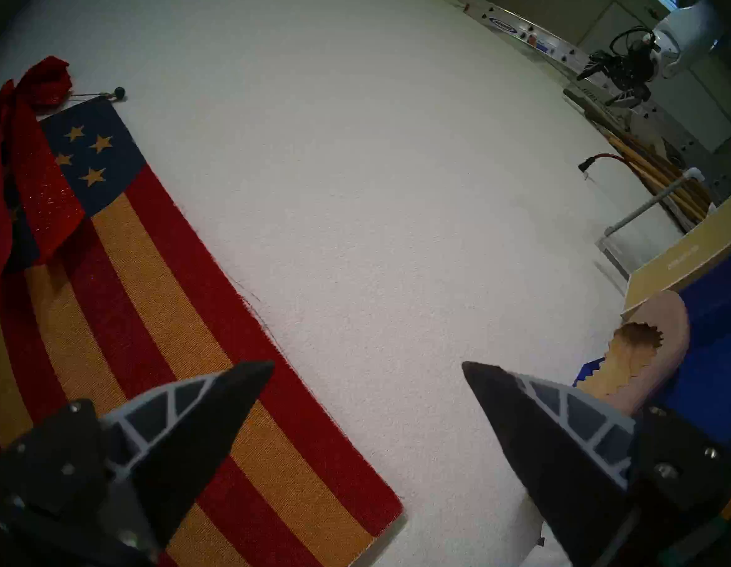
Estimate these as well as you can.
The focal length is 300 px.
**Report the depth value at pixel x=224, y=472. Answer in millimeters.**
251mm

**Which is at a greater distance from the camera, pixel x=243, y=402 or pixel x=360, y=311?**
Pixel x=360, y=311

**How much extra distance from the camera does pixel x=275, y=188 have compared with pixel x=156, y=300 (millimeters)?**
140mm

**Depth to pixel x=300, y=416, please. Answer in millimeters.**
294mm

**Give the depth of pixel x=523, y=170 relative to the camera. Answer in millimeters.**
764mm

